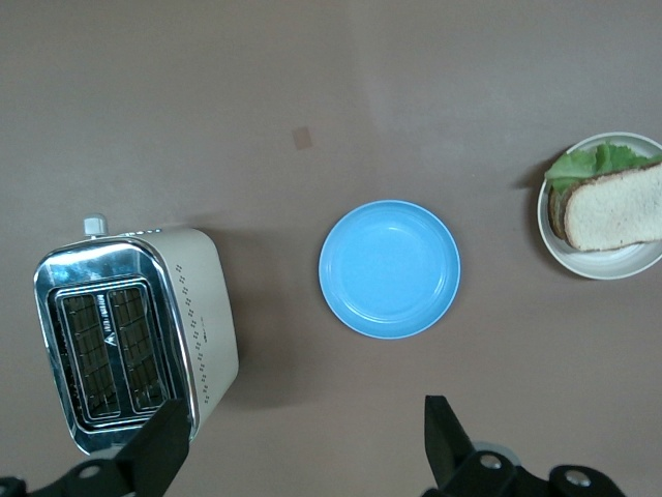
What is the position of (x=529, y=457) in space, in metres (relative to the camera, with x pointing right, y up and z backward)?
(0.302, -0.316, -0.616)

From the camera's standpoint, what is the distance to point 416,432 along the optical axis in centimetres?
61.9

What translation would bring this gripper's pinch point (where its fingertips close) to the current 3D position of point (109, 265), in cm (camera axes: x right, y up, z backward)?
(-22.5, 4.9, -25.2)

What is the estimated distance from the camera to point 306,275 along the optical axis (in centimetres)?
59.8

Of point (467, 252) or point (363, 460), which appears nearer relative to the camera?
point (467, 252)

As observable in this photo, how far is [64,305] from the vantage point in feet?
1.402

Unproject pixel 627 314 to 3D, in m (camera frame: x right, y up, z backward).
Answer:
(0.432, -0.090, -0.585)

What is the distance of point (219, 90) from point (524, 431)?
68.4cm

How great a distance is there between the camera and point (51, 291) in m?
0.424

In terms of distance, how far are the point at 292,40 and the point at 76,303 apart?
1.430 feet

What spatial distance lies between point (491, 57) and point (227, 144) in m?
0.392

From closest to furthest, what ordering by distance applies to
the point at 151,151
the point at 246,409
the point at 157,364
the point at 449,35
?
1. the point at 157,364
2. the point at 449,35
3. the point at 151,151
4. the point at 246,409

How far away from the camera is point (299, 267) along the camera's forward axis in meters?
0.597

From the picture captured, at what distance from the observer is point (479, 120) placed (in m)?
0.562

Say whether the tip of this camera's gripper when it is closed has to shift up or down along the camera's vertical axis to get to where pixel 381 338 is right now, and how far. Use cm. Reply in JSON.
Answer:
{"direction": "down", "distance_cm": 6.2}

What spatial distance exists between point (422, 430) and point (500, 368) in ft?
0.501

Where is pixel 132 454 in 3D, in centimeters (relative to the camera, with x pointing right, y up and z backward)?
(-5.8, -5.8, -11.5)

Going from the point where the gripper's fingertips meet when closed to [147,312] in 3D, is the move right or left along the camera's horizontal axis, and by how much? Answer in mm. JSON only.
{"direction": "left", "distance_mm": 189}

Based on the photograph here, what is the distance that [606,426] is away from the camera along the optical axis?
604mm

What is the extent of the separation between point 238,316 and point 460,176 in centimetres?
38.8

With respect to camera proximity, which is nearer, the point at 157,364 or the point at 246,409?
the point at 157,364

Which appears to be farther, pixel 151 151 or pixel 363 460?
pixel 363 460

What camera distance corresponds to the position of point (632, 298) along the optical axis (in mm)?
583

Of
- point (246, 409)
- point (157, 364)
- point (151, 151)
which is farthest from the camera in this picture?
point (246, 409)

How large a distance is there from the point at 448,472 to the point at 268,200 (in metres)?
0.509

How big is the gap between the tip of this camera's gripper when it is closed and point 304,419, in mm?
504

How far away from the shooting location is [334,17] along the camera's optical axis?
21.79 inches
